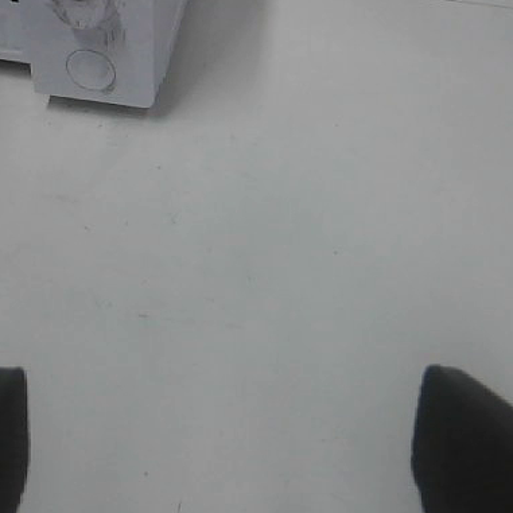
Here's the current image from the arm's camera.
How big is the gap between the gripper tips and the microwave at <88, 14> in centimeters?
37.8
Give me the in-plane correction for aiming the gripper at the round button at <92, 70>. In centimeters, please.
left 8.9 / up 1.3
tcp to the round button at <92, 70> along the approach axis, how far
In centimeters, please.
40.8
